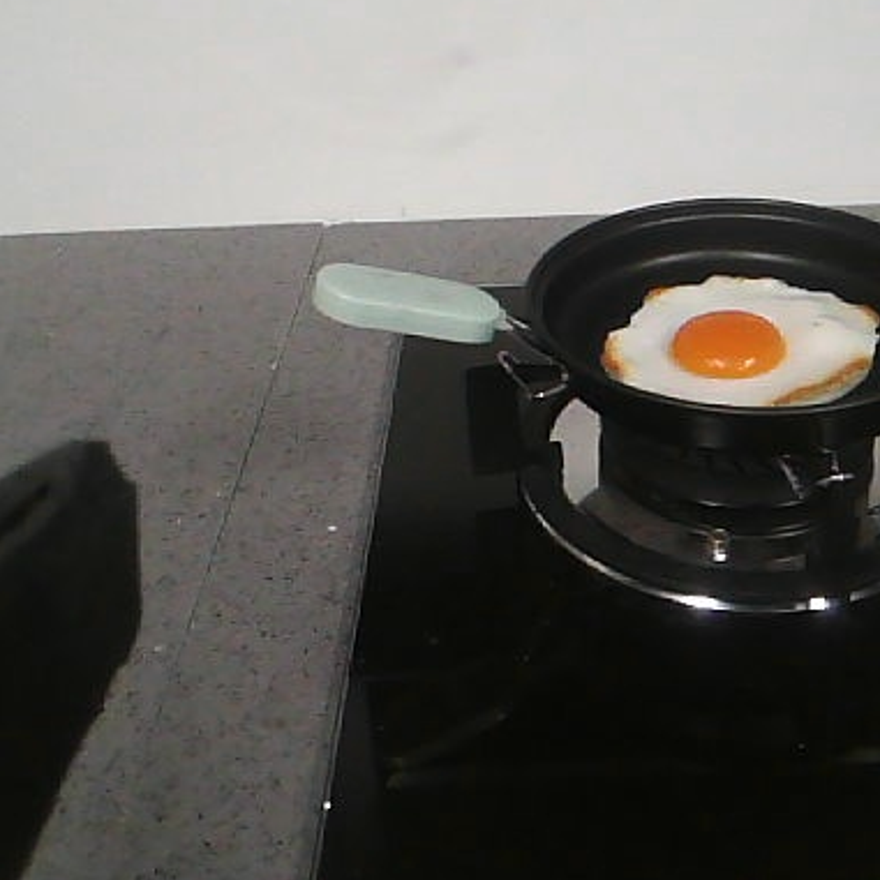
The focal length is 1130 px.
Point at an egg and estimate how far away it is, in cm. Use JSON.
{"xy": [726, 338], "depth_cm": 42.1}
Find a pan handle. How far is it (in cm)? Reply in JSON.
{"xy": [361, 296], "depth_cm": 37.6}
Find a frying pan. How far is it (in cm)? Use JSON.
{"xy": [587, 285], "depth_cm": 47.7}
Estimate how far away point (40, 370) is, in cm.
56.6
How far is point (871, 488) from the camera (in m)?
0.447
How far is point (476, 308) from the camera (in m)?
0.394
